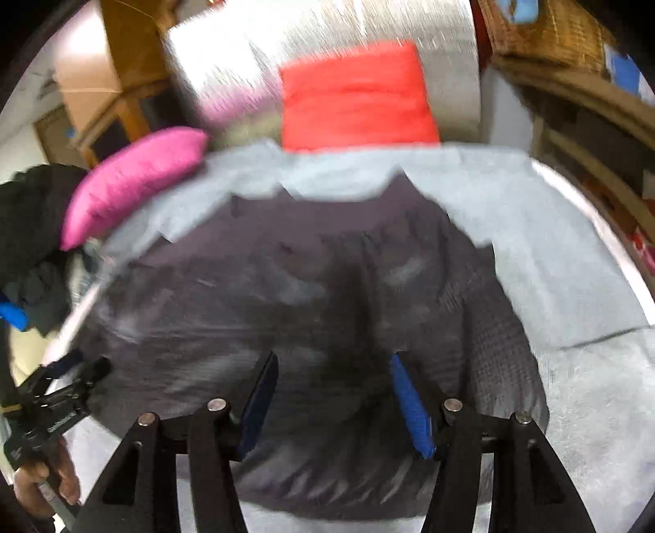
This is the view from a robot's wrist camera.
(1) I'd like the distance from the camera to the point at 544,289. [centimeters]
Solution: 19.9 centimeters
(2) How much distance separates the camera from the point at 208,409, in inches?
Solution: 2.7 inches
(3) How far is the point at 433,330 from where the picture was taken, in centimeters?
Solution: 16.6 centimeters
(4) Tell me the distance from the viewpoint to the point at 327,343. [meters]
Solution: 0.178 meters
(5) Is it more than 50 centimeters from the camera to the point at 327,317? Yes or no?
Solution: no
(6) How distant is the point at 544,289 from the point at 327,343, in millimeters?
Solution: 234 millimeters
